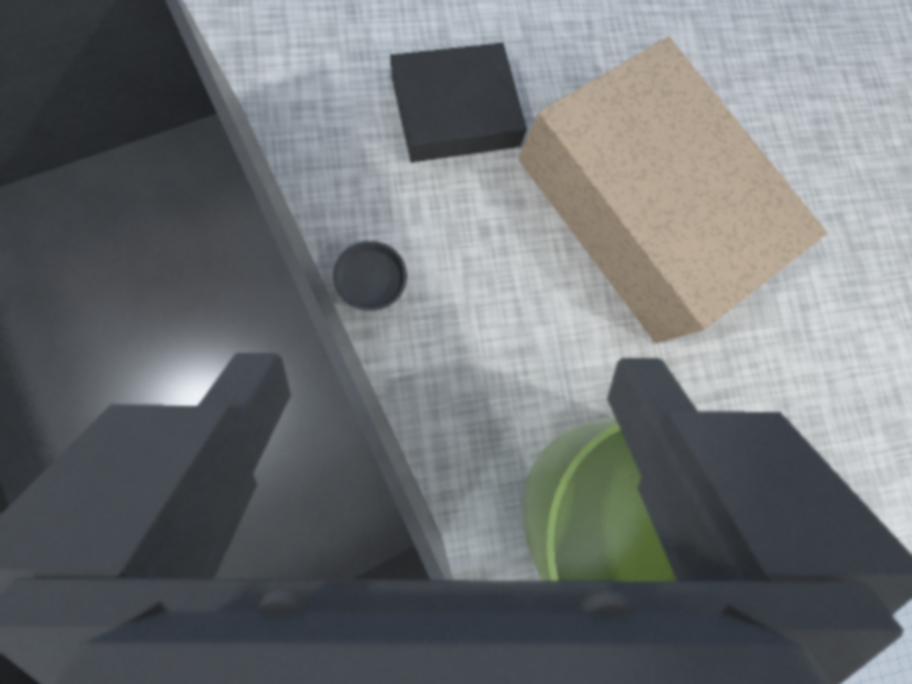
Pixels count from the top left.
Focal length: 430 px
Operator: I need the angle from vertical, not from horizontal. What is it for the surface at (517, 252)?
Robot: 90 deg.
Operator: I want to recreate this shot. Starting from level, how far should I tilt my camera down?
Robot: 79 deg.
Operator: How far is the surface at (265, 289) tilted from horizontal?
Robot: 0 deg.
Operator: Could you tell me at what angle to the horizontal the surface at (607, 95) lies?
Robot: 0 deg.
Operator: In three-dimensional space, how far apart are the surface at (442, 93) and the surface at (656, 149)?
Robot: 18.5 cm.
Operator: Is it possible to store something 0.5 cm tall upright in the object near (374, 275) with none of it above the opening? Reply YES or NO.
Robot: YES.
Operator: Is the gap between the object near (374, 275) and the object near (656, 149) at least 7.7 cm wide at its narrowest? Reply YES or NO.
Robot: YES.
